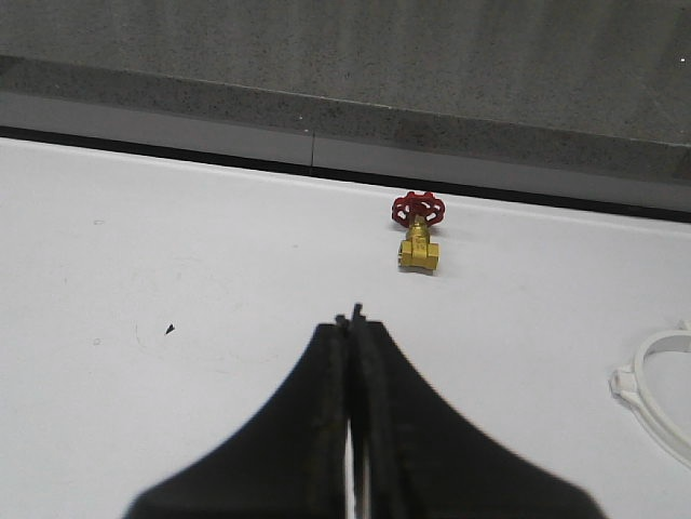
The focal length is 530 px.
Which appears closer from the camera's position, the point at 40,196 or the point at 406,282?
the point at 406,282

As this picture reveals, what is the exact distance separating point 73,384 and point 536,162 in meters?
0.467

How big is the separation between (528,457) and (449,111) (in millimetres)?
324

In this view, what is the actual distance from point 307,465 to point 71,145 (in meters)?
0.617

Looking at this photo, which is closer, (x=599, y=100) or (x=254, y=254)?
(x=254, y=254)

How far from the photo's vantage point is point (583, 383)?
0.415m

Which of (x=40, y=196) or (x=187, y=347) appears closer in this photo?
(x=187, y=347)

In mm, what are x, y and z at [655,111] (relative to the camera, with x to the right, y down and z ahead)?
(339, -135, 585)

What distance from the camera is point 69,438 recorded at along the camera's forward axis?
339 millimetres

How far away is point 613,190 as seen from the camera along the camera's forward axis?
578mm

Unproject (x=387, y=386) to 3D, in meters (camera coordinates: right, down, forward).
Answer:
(0.007, 0.025, 0.089)

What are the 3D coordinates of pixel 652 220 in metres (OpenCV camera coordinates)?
(0.342, -0.017, 0.596)

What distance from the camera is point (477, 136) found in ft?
1.780

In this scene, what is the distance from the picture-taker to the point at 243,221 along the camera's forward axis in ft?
1.710

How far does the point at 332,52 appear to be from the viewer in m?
0.618

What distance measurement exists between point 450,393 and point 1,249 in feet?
1.289

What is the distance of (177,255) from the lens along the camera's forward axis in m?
0.475

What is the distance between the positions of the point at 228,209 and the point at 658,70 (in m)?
0.575

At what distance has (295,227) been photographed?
1.714ft

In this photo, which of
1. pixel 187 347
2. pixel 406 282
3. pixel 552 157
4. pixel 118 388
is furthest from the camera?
pixel 552 157

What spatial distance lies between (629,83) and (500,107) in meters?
0.208

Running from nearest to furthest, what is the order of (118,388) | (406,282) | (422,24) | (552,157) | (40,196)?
(118,388)
(406,282)
(40,196)
(552,157)
(422,24)

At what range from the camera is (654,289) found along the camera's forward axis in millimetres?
508
